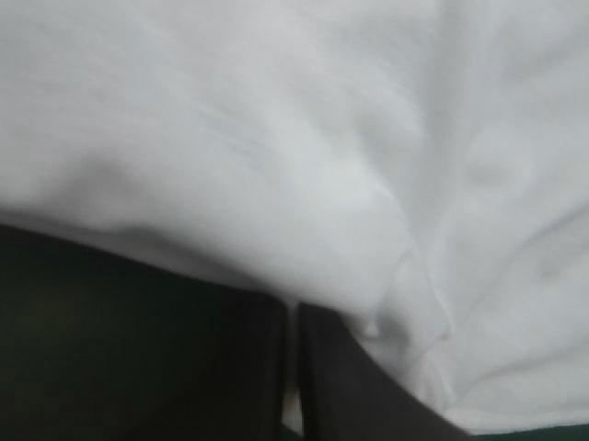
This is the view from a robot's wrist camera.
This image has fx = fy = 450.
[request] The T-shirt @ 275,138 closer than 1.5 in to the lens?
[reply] no
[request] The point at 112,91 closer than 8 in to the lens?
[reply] yes
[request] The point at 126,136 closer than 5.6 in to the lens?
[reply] yes
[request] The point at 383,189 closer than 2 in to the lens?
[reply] no
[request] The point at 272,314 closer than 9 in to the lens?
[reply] yes
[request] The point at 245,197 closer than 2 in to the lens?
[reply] no
